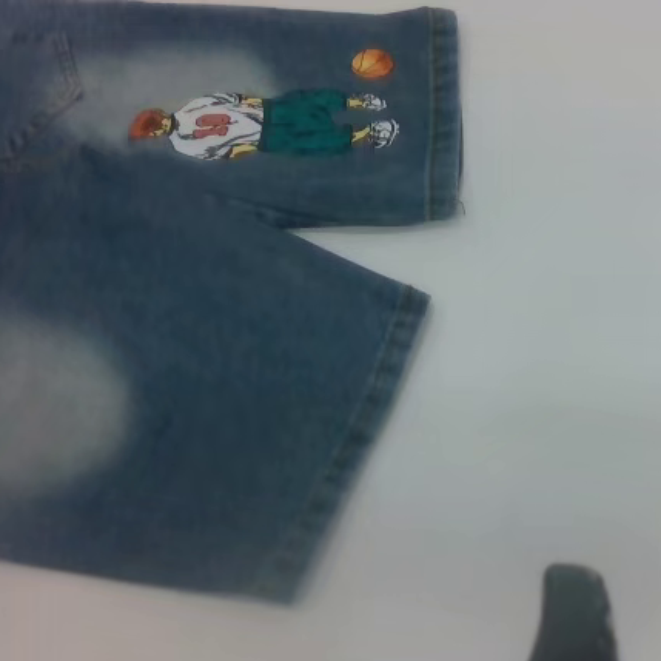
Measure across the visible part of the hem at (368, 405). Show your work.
Actual size ≈ 17.9 cm
Opposite edges: (266, 598), (427, 296)
Apparent size = √((427 − 266)² + (598 − 296)²) = 342 px
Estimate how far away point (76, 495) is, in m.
0.455
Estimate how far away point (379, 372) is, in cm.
48.2
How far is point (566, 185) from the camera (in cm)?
55.1
